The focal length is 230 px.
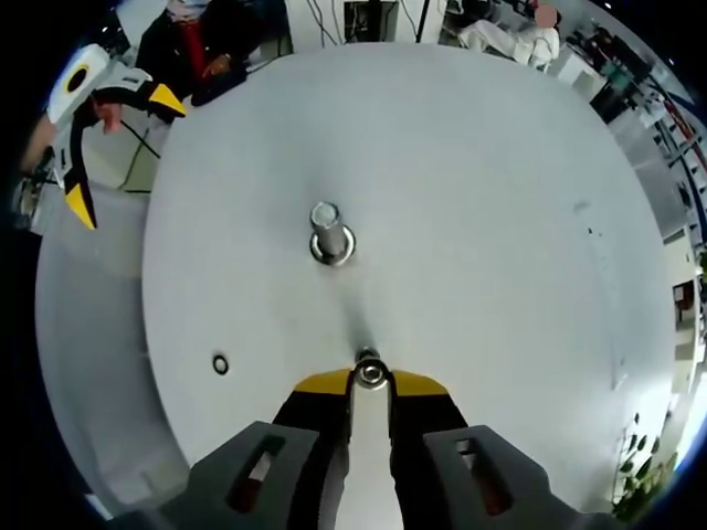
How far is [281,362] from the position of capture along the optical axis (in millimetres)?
173

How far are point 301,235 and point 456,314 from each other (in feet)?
0.490

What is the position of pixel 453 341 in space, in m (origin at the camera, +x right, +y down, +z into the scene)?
(0.076, 0.059, 0.178)

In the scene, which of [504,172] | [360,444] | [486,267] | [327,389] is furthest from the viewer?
[504,172]

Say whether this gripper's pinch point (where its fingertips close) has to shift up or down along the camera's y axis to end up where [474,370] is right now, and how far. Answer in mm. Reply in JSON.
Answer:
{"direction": "down", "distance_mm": 24}

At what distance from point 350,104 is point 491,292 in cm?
26.9

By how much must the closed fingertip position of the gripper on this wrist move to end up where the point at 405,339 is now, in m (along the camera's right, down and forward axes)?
(0.031, -0.007, 0.053)

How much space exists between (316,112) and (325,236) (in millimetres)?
201

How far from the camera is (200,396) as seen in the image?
162 mm

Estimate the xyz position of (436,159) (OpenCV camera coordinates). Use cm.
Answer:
(8.0, -11.8, 21.9)

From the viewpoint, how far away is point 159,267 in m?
0.192

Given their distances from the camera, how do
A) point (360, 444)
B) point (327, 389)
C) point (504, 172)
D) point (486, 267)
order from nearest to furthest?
point (327, 389) → point (360, 444) → point (486, 267) → point (504, 172)

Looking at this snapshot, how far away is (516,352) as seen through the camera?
0.174 meters

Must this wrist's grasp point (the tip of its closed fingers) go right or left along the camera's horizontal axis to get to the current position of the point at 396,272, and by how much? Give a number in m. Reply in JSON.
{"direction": "right", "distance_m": 0.024}

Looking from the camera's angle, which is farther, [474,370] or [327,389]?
[474,370]

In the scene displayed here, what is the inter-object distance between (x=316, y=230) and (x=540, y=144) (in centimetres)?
35.8

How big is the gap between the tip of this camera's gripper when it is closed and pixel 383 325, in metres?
0.060

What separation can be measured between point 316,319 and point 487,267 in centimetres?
15.7

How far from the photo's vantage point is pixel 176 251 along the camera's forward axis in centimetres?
19.6

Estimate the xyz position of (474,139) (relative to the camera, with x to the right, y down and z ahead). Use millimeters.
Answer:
(138, -161, 230)

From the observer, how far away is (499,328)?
0.589 ft

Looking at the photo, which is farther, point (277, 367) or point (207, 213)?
point (207, 213)

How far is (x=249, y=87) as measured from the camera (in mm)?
261

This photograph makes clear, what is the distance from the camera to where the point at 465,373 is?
171mm

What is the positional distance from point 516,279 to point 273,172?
0.265 meters

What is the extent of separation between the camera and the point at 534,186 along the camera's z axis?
217 millimetres
